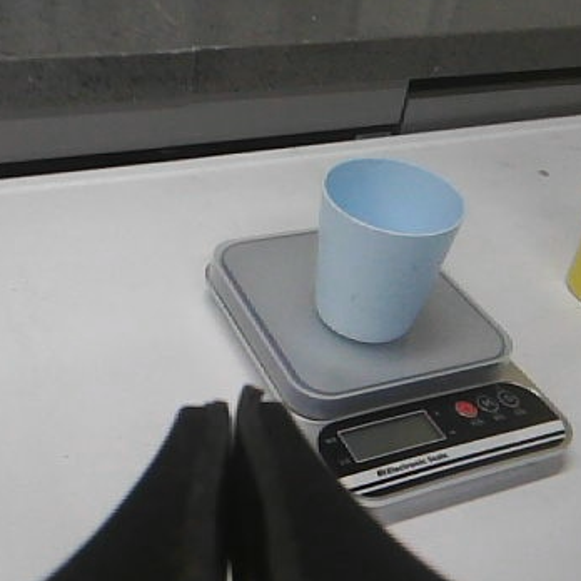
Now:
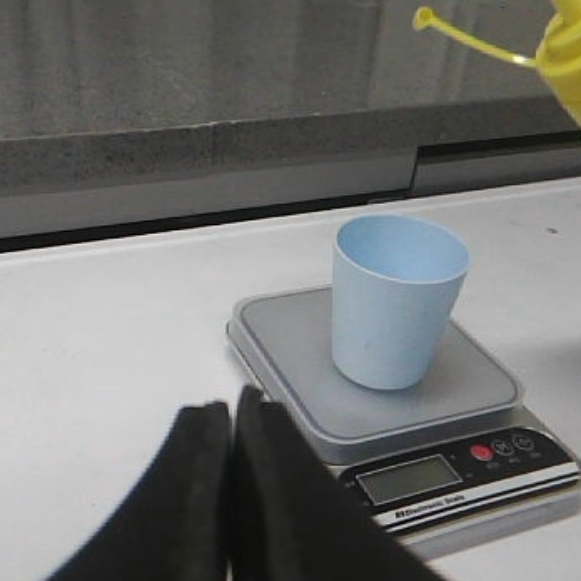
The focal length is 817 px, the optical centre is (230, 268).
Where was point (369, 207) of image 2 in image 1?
[358, 143]
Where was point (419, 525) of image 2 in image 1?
[401, 484]
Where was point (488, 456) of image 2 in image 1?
[472, 413]
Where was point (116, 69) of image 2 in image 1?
out of view
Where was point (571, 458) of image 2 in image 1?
[557, 416]
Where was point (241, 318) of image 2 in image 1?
[221, 261]
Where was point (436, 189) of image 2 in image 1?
[426, 125]
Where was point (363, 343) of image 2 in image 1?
[350, 294]
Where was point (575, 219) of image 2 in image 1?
[566, 160]
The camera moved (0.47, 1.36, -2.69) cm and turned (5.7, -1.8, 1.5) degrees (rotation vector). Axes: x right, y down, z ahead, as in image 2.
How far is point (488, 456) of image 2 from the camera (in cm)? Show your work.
In image 1: (472, 413)
Lens distortion: small
With the camera's turn undone = (472, 413) rotated by (-5.7, 1.8, -1.5) degrees = (511, 494)
Shift in y = 494 - 456 = 38 px
Pixels from centre = 494 - 268 = 226 px
Depth = (focal length × move down - pixels from centre × move ahead) / shift = (817 × 1.36 - 226 × (-2.69)) / 38 = (1111.12 - (-607.94)) / 38 = 1719.06 / 38 = 45.2 cm
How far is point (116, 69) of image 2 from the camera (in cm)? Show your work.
In image 1: out of view, so can't triangulate
Depth by eye ≈ 74.7 cm
